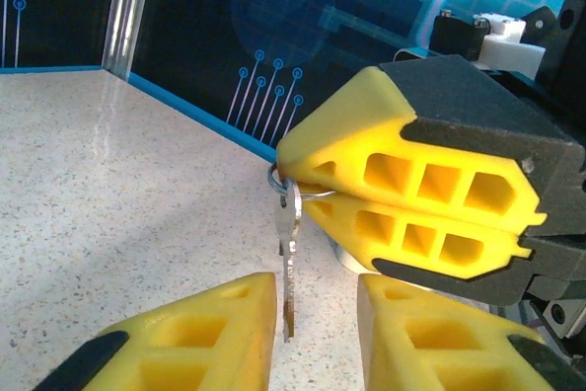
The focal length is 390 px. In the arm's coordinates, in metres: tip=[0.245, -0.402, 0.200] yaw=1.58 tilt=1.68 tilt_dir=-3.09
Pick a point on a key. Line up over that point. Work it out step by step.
Key: at (287, 253)
Going straight down, the gripper lands at: (305, 316)
Error right in the image ≈ -0.010 m
Error up in the image ≈ 0.006 m
Image right, in the arm's axes = (cos(yaw), sin(yaw)) = (cos(1.58), sin(1.58)) = (-0.009, 1.000)
Image up, in the arm's axes = (-sin(yaw), cos(yaw)) = (-1.000, -0.009)
Move = error right × image right + error up × image up = -0.010 × (-0.009, 1.000) + 0.006 × (-1.000, -0.009) = (-0.006, -0.010) m
New position = tip + move = (0.245, -0.402) + (-0.006, -0.010) = (0.239, -0.412) m
Distance to move = √((-0.006)² + (-0.010)²) = 0.012 m
Lined up already (within 0.02 m)? 0.012 < 0.02, so yes
